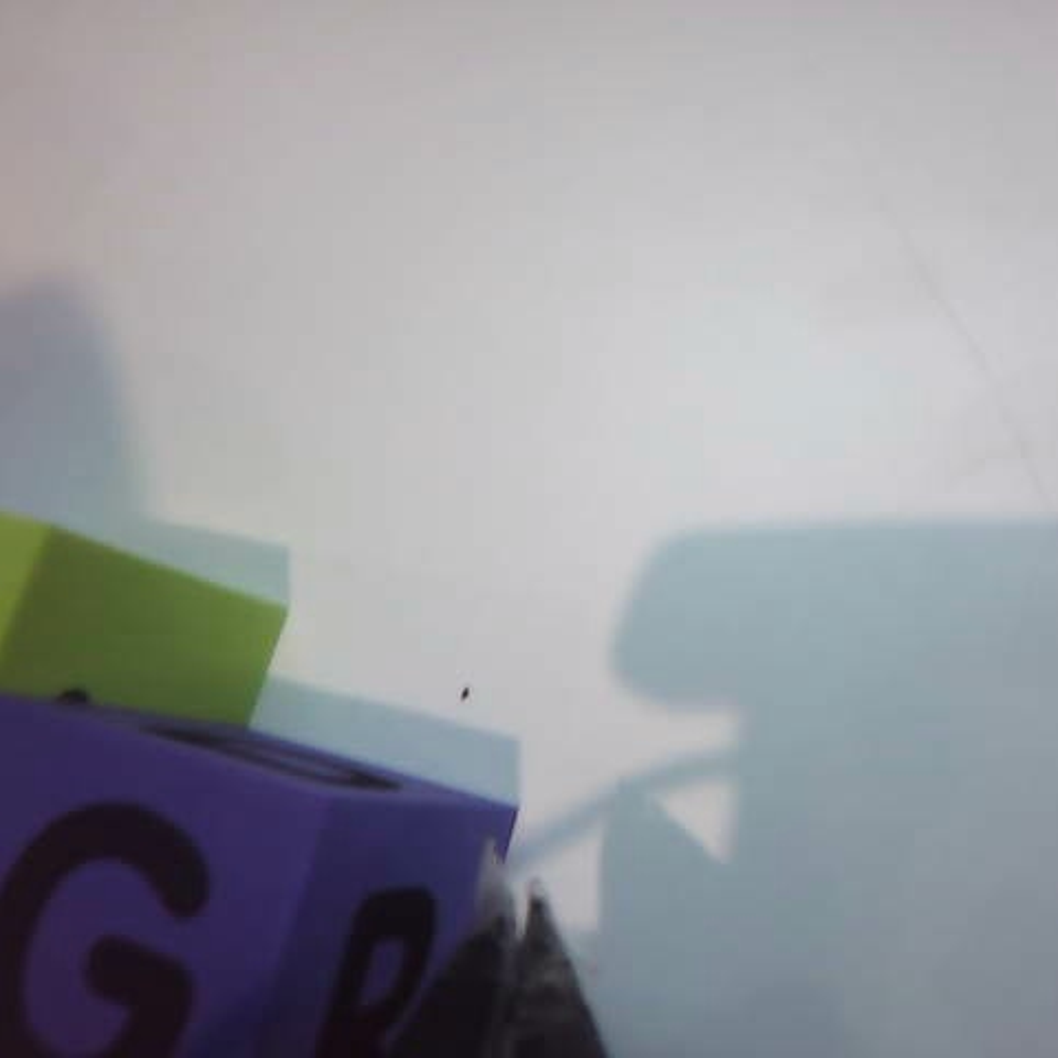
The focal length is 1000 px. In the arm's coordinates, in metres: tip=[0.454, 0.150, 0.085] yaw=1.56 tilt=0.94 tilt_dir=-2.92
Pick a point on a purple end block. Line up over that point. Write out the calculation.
Purple end block: at (139, 887)
Going straight down, the gripper lands at: (652, 913)
Offset right in the picture: about -0.041 m
Offset up in the picture: about 0.002 m
Picture right, in the arm's axes = (cos(yaw), sin(yaw)) = (cos(1.56), sin(1.56)) = (0.011, 1.000)
Picture up, in the arm's axes = (-sin(yaw), cos(yaw)) = (-1.000, 0.011)
Move = offset right * picture right + offset up * picture up = -0.041 * (0.011, 1.000) + 0.002 * (-1.000, 0.011) = (-0.002, -0.041) m
Goal = tip + move = (0.454, 0.150) + (-0.002, -0.041) = (0.452, 0.109) m
Length of the move = sqrt((-0.002)^2 + (-0.041)^2) = 0.041 m
Lined up before the move (within 0.02 m)? 0.041 >= 0.02, so no
